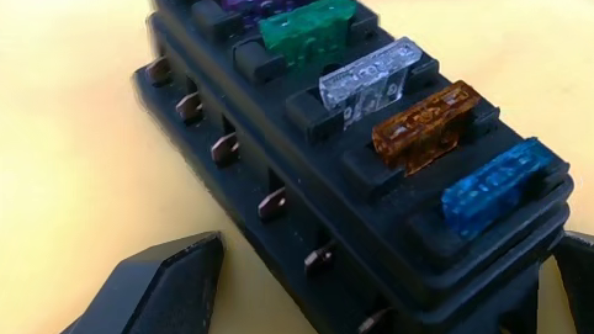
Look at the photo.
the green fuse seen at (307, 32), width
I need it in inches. about 0.4 inches
